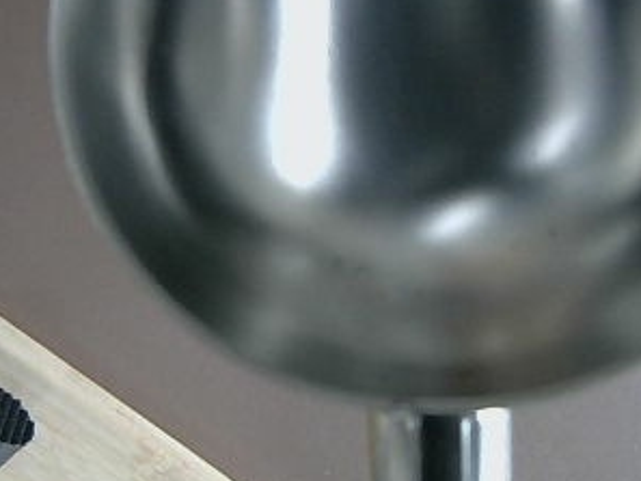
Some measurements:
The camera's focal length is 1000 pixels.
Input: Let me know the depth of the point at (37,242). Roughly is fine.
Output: Depth: 15 inches.
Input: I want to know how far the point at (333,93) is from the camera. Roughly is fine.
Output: About 5 inches.
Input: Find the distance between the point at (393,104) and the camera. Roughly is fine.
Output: The depth is 5 inches.
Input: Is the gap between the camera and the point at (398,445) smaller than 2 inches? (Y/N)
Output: N.
